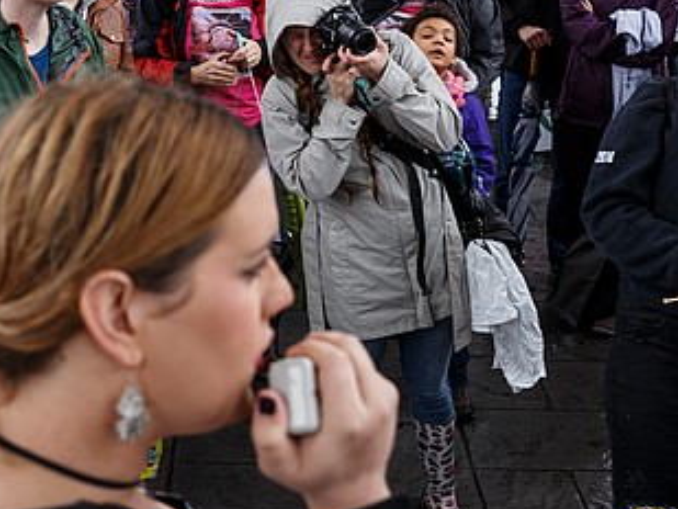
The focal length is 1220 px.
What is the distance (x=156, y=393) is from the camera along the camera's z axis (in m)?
1.21

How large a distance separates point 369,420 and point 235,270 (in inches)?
8.0

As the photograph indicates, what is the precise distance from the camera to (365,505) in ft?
4.25

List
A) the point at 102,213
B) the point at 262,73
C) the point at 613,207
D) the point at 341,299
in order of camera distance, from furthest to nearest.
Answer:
1. the point at 262,73
2. the point at 341,299
3. the point at 613,207
4. the point at 102,213

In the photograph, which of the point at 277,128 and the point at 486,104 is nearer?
the point at 277,128

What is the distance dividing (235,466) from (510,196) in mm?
2471

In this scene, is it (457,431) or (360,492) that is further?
(457,431)

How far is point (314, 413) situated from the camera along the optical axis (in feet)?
4.03

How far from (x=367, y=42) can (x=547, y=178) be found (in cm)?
487

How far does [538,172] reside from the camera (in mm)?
8335

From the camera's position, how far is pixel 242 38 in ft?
16.8

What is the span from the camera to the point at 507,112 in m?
6.62

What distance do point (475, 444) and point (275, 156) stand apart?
1.65 metres

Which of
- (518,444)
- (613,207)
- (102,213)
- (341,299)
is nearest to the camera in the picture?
(102,213)

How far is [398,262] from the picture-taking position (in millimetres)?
3854

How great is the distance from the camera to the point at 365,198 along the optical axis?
382 cm

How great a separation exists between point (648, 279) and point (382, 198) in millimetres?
971

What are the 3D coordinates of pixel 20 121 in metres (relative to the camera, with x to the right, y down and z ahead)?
(-0.33, -0.14, 1.23)

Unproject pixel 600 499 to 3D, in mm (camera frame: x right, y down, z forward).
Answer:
(917, 865, 4454)

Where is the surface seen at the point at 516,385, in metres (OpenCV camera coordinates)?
(0.57, 0.42, 4.06)

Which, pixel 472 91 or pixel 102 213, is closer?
pixel 102 213

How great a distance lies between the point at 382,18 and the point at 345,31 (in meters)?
1.34

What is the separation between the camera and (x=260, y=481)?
4.50 metres
